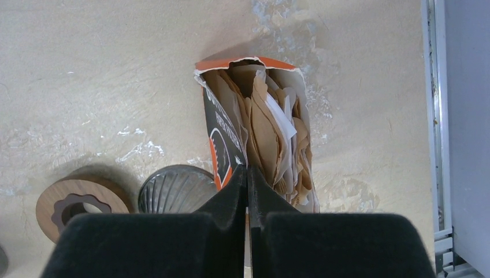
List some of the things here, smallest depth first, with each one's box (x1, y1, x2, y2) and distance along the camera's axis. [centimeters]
- brown paper coffee filter: [252, 76, 288, 185], 12.7 cm
- brown paper coffee filter: [251, 96, 279, 185], 12.8 cm
- brown paper coffee filter: [293, 117, 310, 151], 13.8 cm
- brown paper coffee filter: [299, 159, 313, 191], 14.6 cm
- round wooden ring: [36, 175, 133, 243], 26.2 cm
- clear ribbed glass: [138, 165, 217, 214], 29.1 cm

